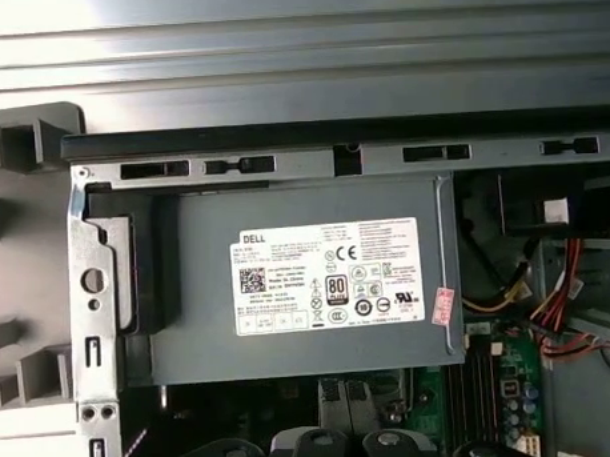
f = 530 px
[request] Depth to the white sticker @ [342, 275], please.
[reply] roughly 0.215 m
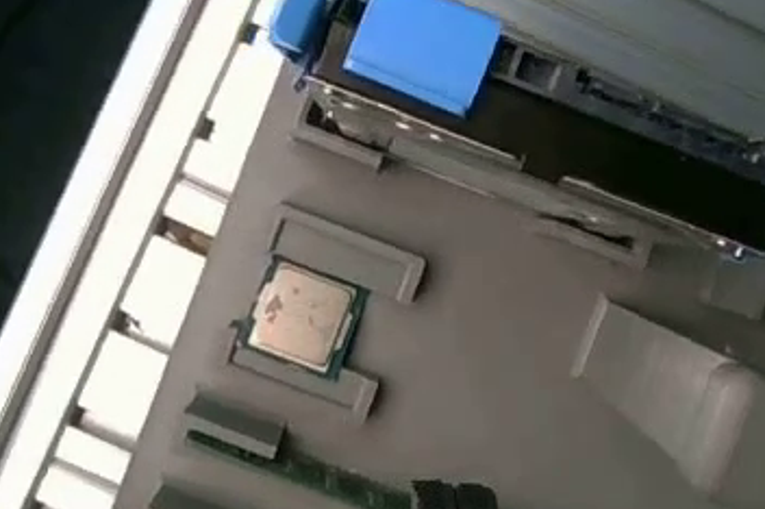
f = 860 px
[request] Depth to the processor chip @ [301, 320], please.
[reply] roughly 0.307 m
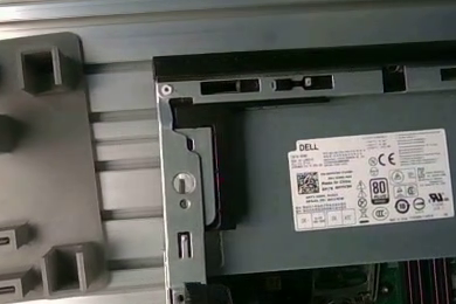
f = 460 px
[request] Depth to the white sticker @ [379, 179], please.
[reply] roughly 0.218 m
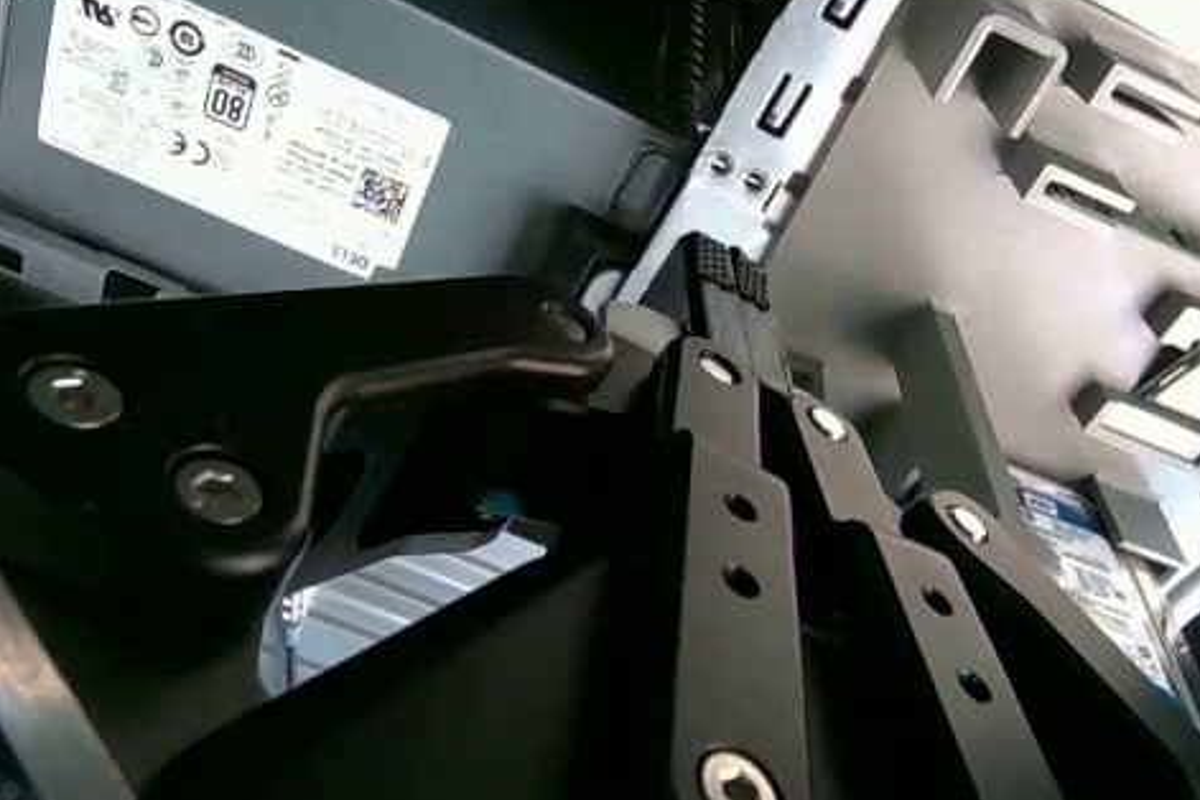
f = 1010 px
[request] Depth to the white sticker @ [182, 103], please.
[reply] roughly 0.200 m
